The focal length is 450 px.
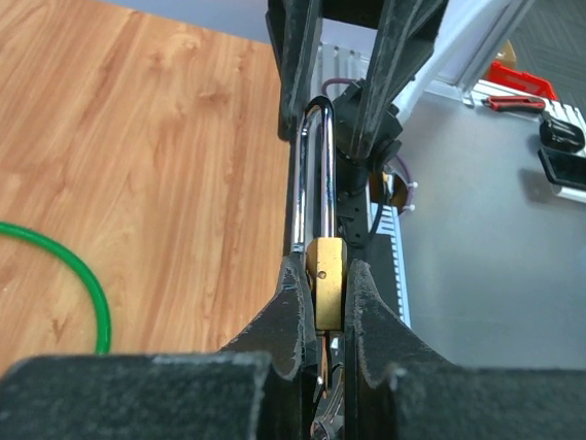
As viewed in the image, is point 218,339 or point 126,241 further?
point 126,241

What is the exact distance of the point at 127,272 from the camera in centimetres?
47.0

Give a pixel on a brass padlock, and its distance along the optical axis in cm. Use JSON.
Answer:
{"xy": [324, 282], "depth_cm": 11.7}

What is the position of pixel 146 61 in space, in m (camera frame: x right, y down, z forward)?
(-0.206, -0.226, 0.650)

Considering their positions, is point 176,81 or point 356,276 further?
point 176,81

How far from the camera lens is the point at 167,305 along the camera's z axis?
18.18 inches

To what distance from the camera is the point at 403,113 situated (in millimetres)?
488

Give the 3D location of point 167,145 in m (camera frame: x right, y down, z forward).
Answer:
(-0.156, -0.093, 0.574)

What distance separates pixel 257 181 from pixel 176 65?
23.0 cm

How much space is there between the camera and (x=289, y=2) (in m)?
0.139

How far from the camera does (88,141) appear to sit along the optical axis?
1.800 feet

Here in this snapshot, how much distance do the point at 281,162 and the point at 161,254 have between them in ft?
0.666

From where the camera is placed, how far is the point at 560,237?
0.653 metres

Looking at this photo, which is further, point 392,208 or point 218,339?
point 392,208

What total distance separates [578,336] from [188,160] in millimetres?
557

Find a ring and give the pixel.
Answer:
(322, 431)

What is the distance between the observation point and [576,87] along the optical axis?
2.695 meters

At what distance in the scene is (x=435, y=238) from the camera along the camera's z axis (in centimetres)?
59.2

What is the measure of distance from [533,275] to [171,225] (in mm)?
488
